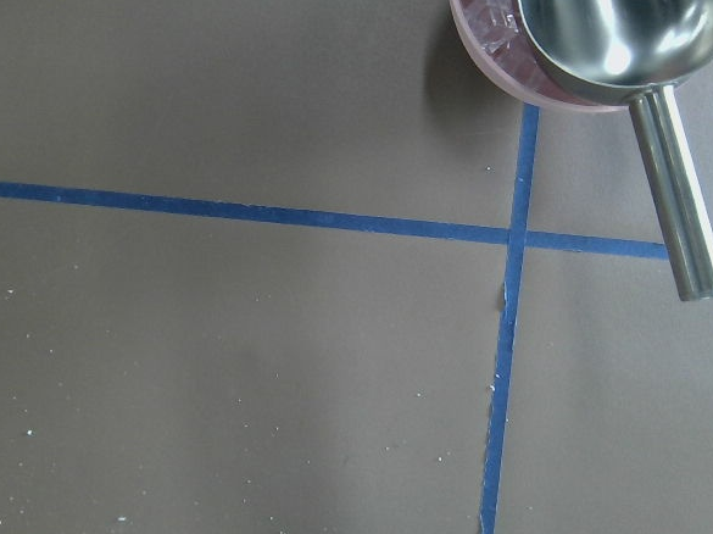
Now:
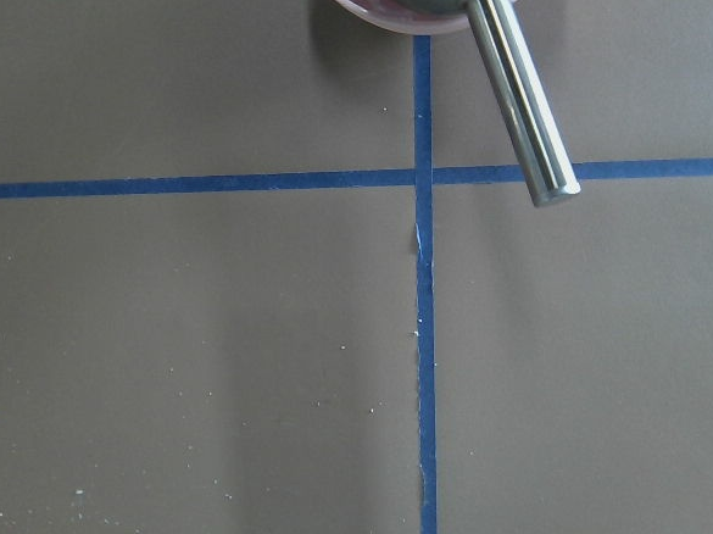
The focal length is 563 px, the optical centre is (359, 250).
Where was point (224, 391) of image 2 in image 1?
[292, 428]
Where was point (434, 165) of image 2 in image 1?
[529, 227]
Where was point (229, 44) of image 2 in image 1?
[341, 82]
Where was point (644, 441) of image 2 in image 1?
[690, 508]
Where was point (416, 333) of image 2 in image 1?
[491, 388]
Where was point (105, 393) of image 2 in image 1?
[164, 418]
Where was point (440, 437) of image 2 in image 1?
[503, 490]
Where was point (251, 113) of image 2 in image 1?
[355, 154]
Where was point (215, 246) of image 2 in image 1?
[300, 281]
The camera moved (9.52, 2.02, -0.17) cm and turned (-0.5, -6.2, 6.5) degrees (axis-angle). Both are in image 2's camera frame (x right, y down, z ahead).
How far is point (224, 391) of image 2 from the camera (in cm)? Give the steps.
Match in image 1: (292, 428)
Lens distortion: small
With the camera's turn undone = (292, 428) rotated by (0.5, 6.2, -6.5) degrees = (373, 425)
Parallax in x = 373 − 224 = 149 px
Pixels from centre = 373 − 359 = 14 px
Depth = (focal length × move right − pixels from centre × move ahead) / parallax = (563 × 9.52 − 14 × (-0.17)) / 149 = (5359.76 − (-2.38)) / 149 = 5362.14 / 149 = 36.0 cm
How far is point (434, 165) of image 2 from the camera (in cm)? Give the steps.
Match in image 1: (529, 227)
Lens distortion: small
With the camera's turn undone = (529, 227) rotated by (0.5, 6.2, -6.5) degrees = (594, 198)
Parallax in x = 594 − 434 = 160 px
Pixels from centre = 594 − 359 = 235 px
Depth = (focal length × move right − pixels from centre × move ahead) / parallax = (563 × 9.52 − 235 × (-0.17)) / 160 = (5359.76 − (-39.95)) / 160 = 5399.71 / 160 = 33.7 cm
